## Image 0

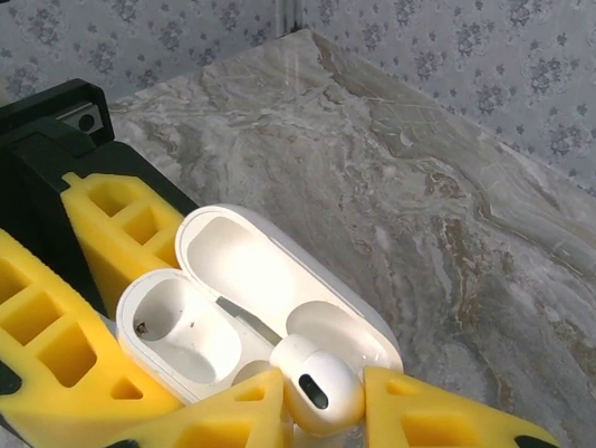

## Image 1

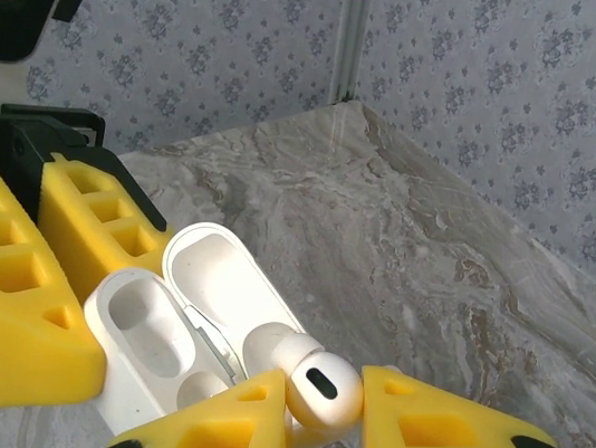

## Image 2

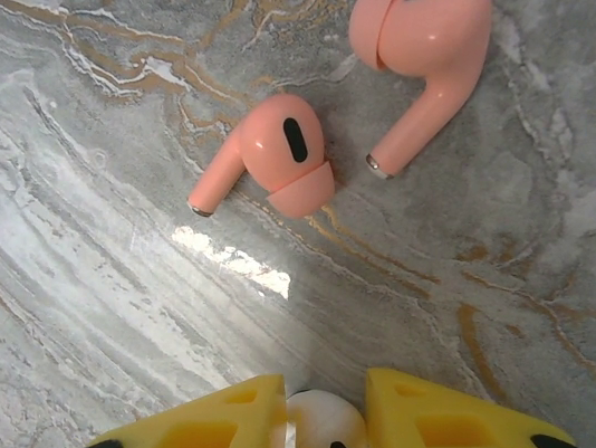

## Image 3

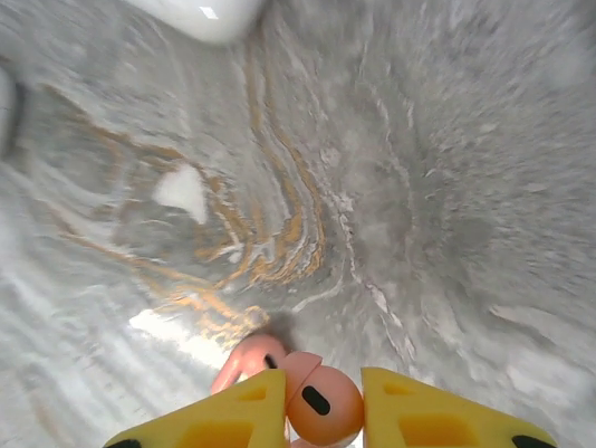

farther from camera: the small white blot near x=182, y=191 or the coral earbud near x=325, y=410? The small white blot
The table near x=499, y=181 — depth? About 5.1 inches
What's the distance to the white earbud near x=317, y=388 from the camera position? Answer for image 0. About 3.3 inches
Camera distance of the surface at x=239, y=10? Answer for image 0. About 30.5 inches
